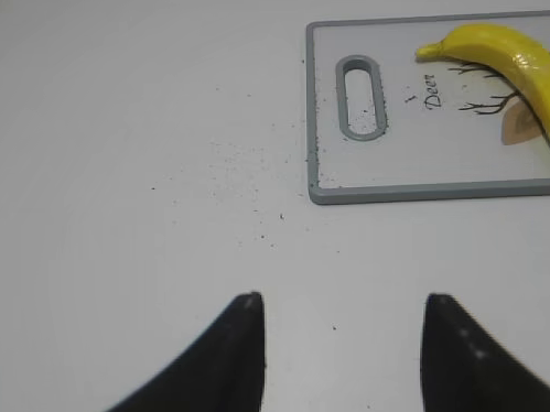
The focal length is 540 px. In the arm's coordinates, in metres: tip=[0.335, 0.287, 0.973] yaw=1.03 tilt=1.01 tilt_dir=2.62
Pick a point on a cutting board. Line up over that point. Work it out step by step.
Cutting board: pixel (485, 191)
Going straight down, the gripper lands: below the picture
Offset right in the picture ≈ 0.104 m
Offset up in the picture ≈ 0.202 m
Picture right, in the arm's axes = (cos(yaw), sin(yaw)) = (cos(1.03), sin(1.03)) = (0.515, 0.857)
Picture up, in the arm's axes = (-sin(yaw), cos(yaw)) = (-0.857, 0.515)
Move = offset right × picture right + offset up × picture up = 0.104 × (0.515, 0.857) + 0.202 × (-0.857, 0.515) = (-0.120, 0.193) m
Target = tip + move = (0.335, 0.287) + (-0.120, 0.193) = (0.215, 0.480) m
Distance to move = √((-0.120)² + 0.193²) = 0.227 m
Lined up to begin with (within 0.02 m)? 0.227 ≥ 0.02, so no
